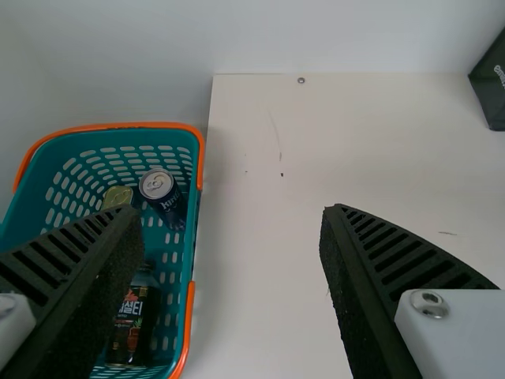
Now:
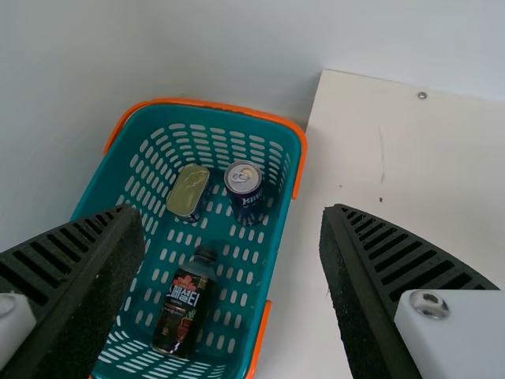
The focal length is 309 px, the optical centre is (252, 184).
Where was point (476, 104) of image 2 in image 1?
[345, 79]
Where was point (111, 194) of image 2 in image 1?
[31, 229]
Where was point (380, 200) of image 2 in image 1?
[282, 175]
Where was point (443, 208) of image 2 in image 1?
[333, 169]
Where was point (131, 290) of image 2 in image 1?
hidden
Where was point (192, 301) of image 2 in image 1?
[136, 310]
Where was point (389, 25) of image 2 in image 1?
[253, 27]
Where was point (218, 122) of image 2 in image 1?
[125, 141]
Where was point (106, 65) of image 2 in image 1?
[0, 109]
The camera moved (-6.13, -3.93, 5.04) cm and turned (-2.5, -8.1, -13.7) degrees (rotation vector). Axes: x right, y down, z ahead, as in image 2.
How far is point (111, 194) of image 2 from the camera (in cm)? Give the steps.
In image 1: (31, 229)
Lens distortion: small
Corrected for the turn = (31, 229) rotated by (2.5, 8.1, 13.7) degrees = (89, 168)
Disparity in y = 168 - 194 = -26 px
Pixels from centre = 168 - 184 = -16 px
Depth = (focal length × move down - pixels from centre × move ahead) / disparity = (309 × (-3.93) - (-16) × 5.04) / (-26) = (-1214.37 - (-80.64)) / (-26) = -1133.73 / (-26) = 43.6 cm
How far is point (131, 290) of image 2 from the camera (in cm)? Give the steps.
In image 1: hidden, so can't triangulate
Depth by eye ≈ 52.3 cm
